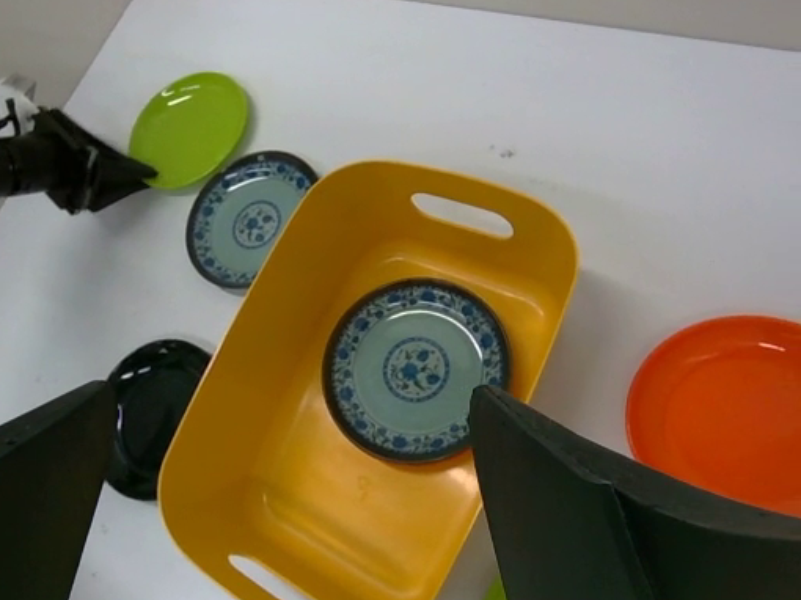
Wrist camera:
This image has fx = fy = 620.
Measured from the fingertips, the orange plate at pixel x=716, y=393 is 38.9cm away.
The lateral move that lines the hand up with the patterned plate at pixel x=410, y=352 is 8.2cm to the right.
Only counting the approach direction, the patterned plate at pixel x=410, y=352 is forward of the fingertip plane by 21.9cm.
